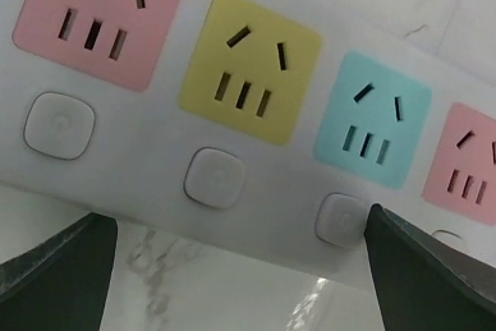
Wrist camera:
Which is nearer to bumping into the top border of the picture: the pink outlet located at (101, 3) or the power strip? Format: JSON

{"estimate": "the pink outlet"}

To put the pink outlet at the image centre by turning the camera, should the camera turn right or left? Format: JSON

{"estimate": "left"}

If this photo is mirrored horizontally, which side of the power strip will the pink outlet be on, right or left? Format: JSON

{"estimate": "right"}

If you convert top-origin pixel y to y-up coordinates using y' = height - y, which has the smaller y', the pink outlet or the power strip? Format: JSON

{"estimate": "the power strip"}

